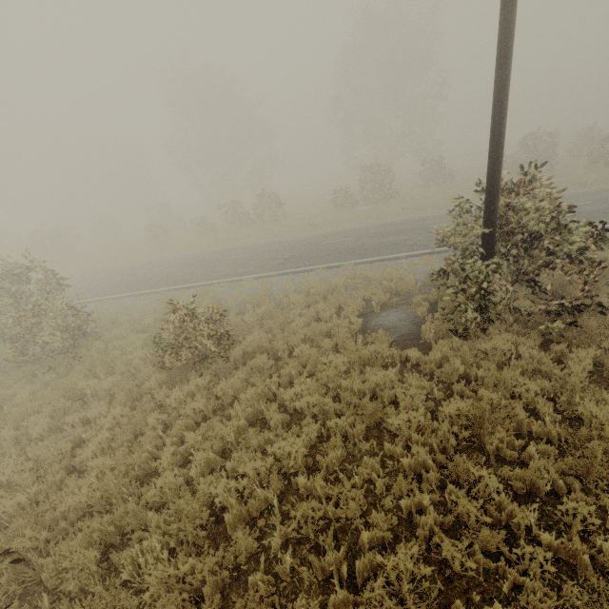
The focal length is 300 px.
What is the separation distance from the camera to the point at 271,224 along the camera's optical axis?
86.3 ft

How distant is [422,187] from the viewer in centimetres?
2967

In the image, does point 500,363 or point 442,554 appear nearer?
point 442,554

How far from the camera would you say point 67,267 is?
86.2 feet

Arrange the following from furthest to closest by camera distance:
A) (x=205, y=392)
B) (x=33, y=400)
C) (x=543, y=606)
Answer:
(x=33, y=400), (x=205, y=392), (x=543, y=606)

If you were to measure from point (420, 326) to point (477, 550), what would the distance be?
5633mm

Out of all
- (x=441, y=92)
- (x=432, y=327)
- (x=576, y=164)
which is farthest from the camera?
(x=441, y=92)

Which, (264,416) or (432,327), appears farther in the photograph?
(432,327)

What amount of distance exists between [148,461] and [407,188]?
31012mm

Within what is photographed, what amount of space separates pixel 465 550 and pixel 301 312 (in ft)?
24.9

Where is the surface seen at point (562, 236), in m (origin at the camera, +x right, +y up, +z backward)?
(5.15, 1.36, -6.07)

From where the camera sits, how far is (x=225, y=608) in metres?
3.78

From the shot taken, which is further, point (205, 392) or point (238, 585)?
point (205, 392)

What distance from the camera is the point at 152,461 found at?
5.97 m

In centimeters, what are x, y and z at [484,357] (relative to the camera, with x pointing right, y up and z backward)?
(398, -117, -673)

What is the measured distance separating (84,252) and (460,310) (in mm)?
34486

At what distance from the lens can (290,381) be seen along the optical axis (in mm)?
7453

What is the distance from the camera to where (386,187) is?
25609mm

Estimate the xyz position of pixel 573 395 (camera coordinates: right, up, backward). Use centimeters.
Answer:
(464, -157, -525)

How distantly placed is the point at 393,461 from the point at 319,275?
9.17 metres

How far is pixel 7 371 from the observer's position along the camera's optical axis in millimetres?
10164
